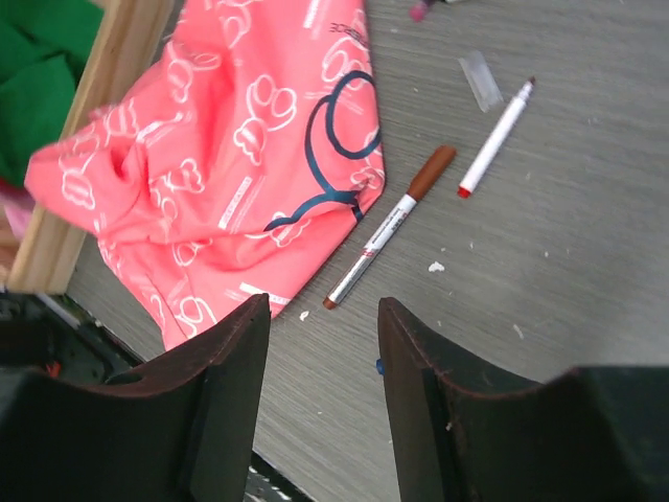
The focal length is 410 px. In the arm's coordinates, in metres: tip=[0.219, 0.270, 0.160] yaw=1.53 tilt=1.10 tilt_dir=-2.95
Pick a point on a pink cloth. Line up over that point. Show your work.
Pink cloth: at (216, 185)
Spot straight below the gripper: (417, 316)
Error right in the image ≈ -0.131 m
Error up in the image ≈ 0.095 m
Image right, in the arm's axes = (cos(yaw), sin(yaw)) = (cos(1.53), sin(1.53)) = (0.041, 0.999)
Image up, in the arm's axes = (-sin(yaw), cos(yaw)) = (-0.999, 0.041)
Move = error right · image right + error up · image up = -0.131 · (0.041, 0.999) + 0.095 · (-0.999, 0.041) = (-0.100, -0.127) m
Target = tip + move = (0.219, 0.270) + (-0.100, -0.127) = (0.119, 0.143) m
Length of the move = √((-0.100)² + (-0.127)²) = 0.162 m
Lined up to begin with (within 0.02 m)? 0.162 ≥ 0.02, so no
